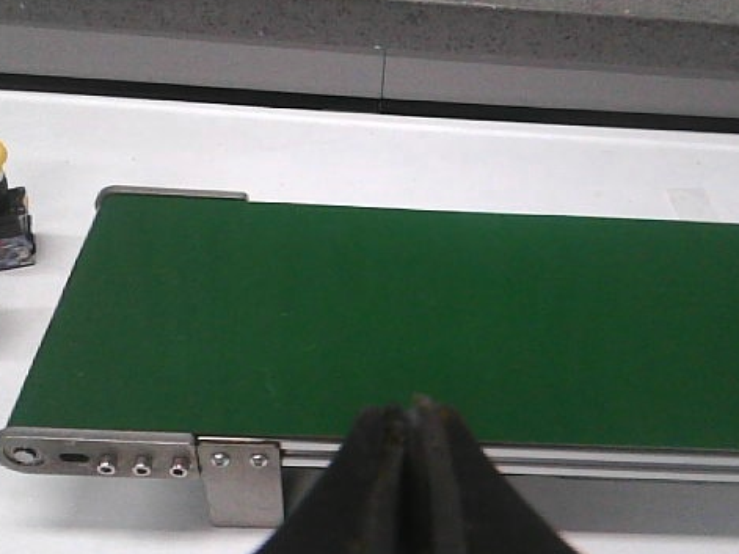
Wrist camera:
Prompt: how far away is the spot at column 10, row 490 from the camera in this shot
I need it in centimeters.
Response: I'd say 37.3 cm.

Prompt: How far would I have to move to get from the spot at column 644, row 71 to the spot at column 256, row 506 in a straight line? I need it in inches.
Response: 17.0 in

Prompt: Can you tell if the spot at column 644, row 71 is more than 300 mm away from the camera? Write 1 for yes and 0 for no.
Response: 1

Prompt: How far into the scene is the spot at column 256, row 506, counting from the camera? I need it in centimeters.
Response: 35.0 cm from the camera.

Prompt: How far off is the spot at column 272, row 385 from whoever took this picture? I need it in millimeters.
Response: Its depth is about 336 mm.

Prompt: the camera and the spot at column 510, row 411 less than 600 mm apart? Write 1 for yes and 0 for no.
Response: 1

